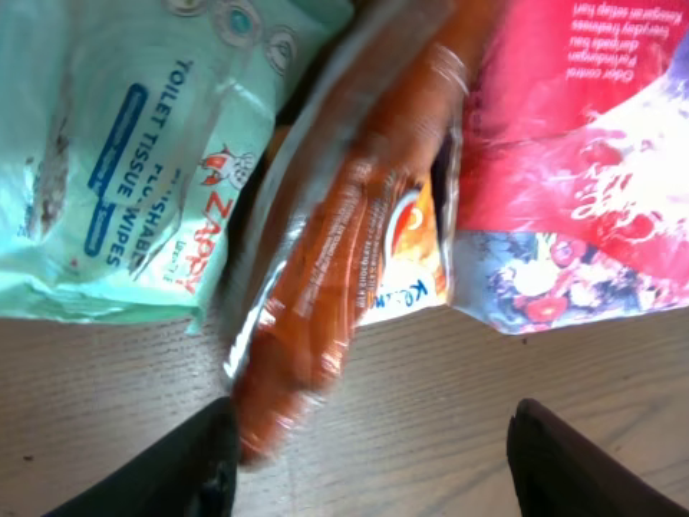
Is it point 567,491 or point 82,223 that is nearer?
point 567,491

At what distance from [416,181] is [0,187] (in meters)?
0.11

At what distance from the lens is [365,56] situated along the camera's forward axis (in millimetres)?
130

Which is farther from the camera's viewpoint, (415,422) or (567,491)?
(415,422)

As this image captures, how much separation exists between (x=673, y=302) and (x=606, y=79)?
0.10 m

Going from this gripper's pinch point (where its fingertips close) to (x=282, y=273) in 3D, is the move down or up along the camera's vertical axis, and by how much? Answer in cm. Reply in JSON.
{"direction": "up", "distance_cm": 3.0}

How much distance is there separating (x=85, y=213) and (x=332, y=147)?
0.224ft

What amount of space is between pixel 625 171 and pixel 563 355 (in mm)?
134

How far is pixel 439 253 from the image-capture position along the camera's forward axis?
161 mm

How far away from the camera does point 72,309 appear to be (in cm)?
13.7

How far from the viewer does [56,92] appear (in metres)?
0.12

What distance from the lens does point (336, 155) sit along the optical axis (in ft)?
0.42

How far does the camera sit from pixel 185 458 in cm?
7.7

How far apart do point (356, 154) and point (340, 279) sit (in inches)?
1.35

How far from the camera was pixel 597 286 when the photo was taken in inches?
6.31

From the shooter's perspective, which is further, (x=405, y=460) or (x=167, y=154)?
(x=405, y=460)

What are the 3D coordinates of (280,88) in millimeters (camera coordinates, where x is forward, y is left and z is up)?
(132, 18, 48)

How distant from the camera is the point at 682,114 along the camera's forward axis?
14.0cm

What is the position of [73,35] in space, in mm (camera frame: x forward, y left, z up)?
(121, 68, 56)

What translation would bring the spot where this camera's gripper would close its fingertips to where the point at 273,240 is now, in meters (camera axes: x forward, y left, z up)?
(0.038, 0.024, 0.039)

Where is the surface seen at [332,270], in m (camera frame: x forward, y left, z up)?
(0.129, 0.003, -0.003)

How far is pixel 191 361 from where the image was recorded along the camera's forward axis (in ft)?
0.62

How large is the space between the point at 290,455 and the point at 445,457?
86 mm

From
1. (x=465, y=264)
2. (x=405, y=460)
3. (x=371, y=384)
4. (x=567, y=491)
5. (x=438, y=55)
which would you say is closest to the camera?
(x=567, y=491)

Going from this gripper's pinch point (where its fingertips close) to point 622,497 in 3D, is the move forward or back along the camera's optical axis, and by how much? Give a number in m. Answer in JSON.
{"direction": "back", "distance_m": 0.039}

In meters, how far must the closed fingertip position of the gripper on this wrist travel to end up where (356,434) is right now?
0.14

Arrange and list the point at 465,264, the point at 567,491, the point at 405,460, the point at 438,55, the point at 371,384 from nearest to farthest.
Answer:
the point at 567,491
the point at 438,55
the point at 465,264
the point at 371,384
the point at 405,460
